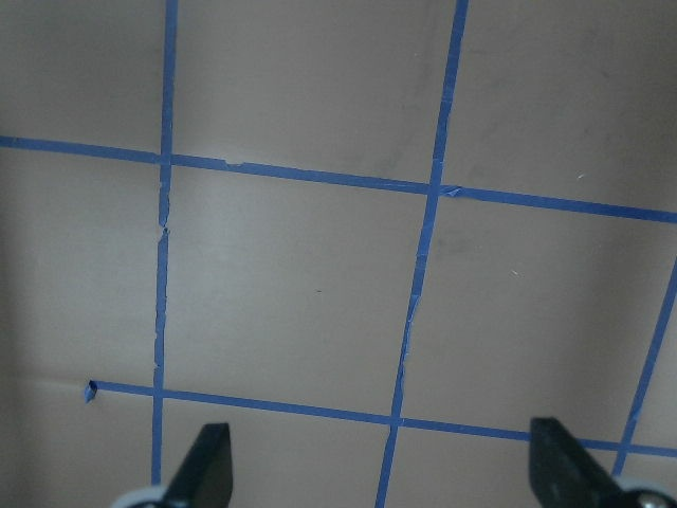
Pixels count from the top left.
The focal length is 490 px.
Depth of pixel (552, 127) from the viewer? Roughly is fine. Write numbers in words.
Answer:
forty-two centimetres
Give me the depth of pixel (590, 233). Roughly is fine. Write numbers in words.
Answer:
forty-five centimetres
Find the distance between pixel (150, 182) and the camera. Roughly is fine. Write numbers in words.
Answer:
forty-five centimetres
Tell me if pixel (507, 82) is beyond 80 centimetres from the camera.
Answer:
no
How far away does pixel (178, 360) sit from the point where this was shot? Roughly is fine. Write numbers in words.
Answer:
forty-nine centimetres
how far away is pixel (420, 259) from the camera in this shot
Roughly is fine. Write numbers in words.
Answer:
forty-six centimetres
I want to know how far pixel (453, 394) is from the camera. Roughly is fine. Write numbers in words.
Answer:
forty-nine centimetres
